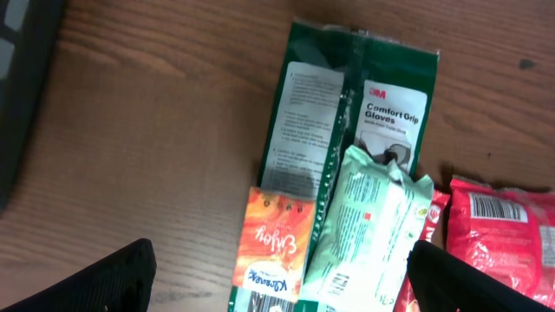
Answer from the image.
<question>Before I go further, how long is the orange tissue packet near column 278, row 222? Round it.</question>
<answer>7 centimeters</answer>
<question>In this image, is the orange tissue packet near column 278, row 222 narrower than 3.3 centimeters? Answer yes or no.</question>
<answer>no</answer>
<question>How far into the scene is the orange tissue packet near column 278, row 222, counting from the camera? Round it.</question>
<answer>20 centimeters</answer>
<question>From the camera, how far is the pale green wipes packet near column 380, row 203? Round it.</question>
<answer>21 centimeters</answer>
